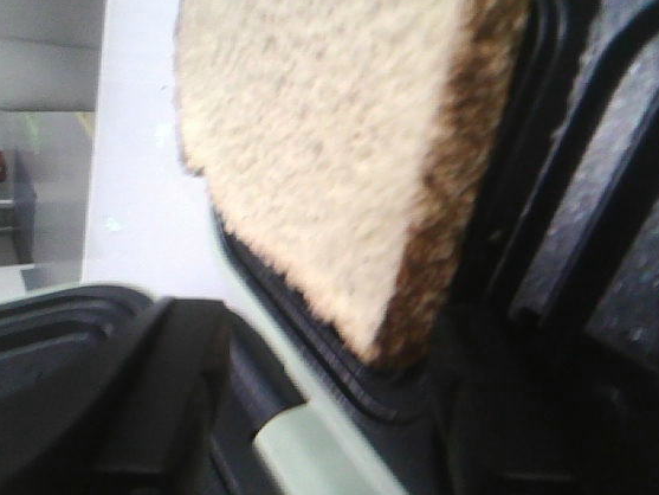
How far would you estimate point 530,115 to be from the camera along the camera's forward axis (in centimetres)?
11.2

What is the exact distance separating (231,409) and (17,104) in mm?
1083

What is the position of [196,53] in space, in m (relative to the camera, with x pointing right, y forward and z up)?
(-0.049, 0.212, 0.071)

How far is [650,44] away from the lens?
0.093 metres

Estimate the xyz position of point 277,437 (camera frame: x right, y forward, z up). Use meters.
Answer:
(-0.015, 0.168, -0.053)

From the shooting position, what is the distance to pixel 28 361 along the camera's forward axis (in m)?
0.197

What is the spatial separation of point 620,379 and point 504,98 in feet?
0.189

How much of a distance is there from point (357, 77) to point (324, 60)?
1.6 cm

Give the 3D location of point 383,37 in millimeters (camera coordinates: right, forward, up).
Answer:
(12, 131, 48)

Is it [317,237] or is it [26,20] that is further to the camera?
[26,20]

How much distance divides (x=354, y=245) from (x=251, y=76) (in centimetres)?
7.3

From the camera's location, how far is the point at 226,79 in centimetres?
19.6

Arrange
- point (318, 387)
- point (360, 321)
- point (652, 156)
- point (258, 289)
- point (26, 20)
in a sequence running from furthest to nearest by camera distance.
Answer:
point (26, 20) → point (258, 289) → point (318, 387) → point (360, 321) → point (652, 156)

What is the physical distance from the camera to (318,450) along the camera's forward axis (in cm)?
16.5

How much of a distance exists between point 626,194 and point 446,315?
39 millimetres

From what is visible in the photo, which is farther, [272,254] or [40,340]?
[40,340]

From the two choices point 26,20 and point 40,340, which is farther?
point 26,20

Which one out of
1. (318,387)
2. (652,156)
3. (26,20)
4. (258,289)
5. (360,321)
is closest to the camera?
(652,156)

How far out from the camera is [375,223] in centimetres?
13.6

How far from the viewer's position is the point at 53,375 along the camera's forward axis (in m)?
0.084

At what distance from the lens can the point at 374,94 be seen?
0.135 metres

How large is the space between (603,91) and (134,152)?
419mm

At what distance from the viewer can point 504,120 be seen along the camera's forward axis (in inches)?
4.64
